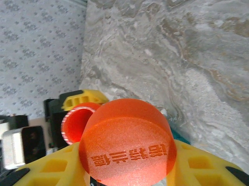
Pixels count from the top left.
Prompt: From this vantage point, how far off is the orange cap at pixel (x=127, y=142)?
A: 34 mm B: 71 mm C: 16 mm D: 150 mm
Response: B

Prompt: How far is point (x=29, y=170) located from the orange cap at pixel (x=127, y=142)?
A: 206 mm B: 94 mm C: 451 mm D: 43 mm
Response: D

Prompt: Given point (x=107, y=8) and point (x=29, y=170), return the one farther from the camera.
A: point (x=107, y=8) B: point (x=29, y=170)
Response: A

Prompt: Does point (x=70, y=63) appear deeper in the image than point (x=109, y=169)?
A: No B: Yes
Response: B

Prompt: If you measured straight from point (x=14, y=166) to point (x=107, y=8) with a ruler, what would you get?
A: 612 mm B: 1248 mm
Response: A

Prompt: Please report how much more distance separates the camera from point (x=156, y=32) than from point (x=14, y=166).
A: 267 mm B: 126 mm C: 564 mm
Response: A

Prompt: Estimate the camera's range to point (x=17, y=71).
A: 1157 mm B: 2020 mm C: 3526 mm D: 662 mm
Response: D

